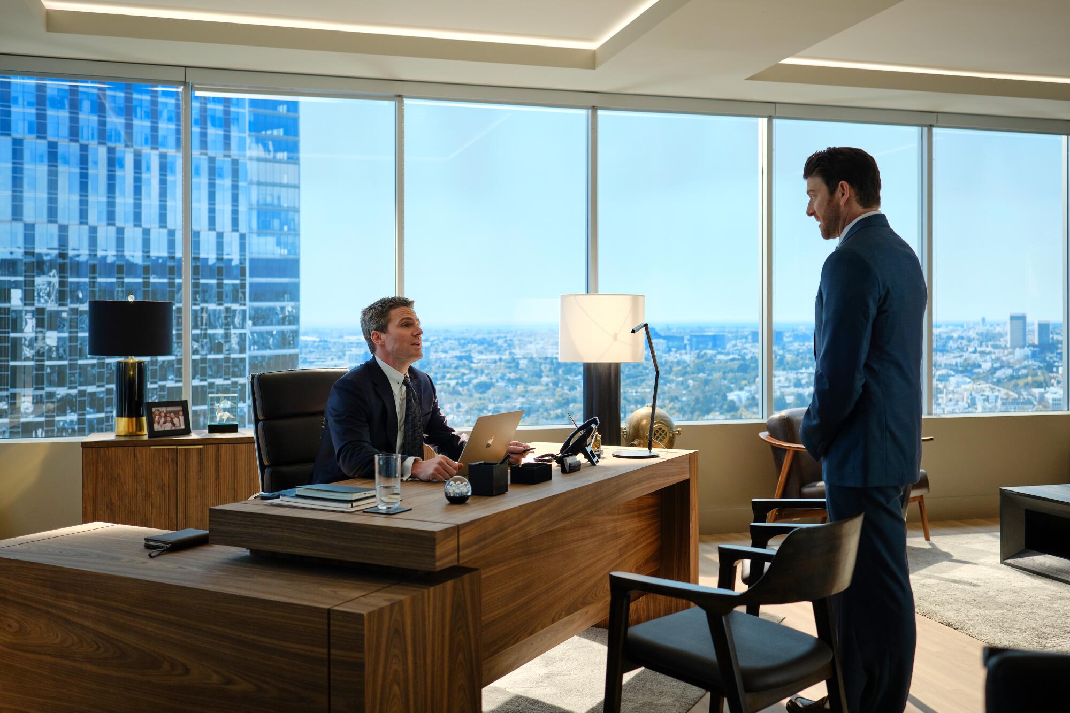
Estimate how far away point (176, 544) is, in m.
2.28
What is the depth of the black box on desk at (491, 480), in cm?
237.1
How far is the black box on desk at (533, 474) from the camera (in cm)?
259.2
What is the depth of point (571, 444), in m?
3.01
